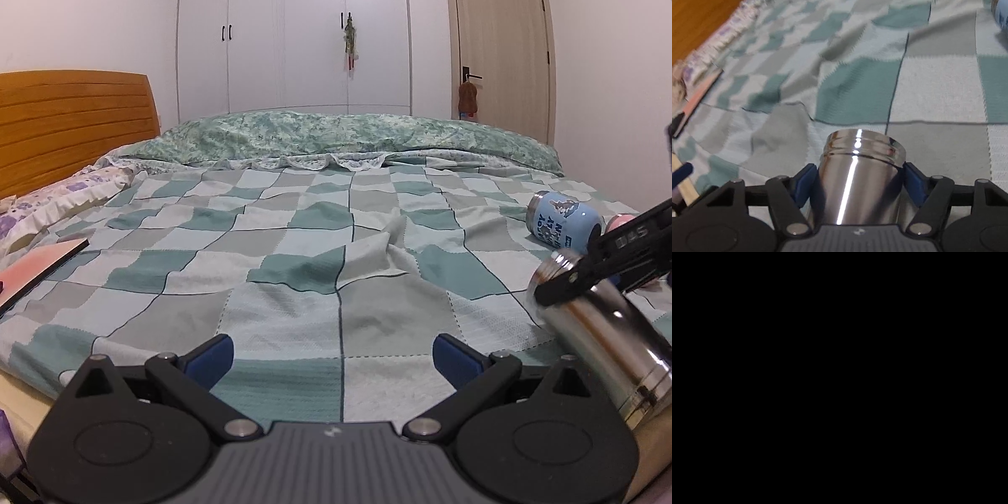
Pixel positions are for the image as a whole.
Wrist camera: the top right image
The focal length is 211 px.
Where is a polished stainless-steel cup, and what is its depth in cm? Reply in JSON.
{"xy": [859, 179], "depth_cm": 10.9}
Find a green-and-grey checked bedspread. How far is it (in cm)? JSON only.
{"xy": [938, 95], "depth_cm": 21.0}
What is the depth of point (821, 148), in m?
0.213
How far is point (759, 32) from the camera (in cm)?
66.6
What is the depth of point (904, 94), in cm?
22.9
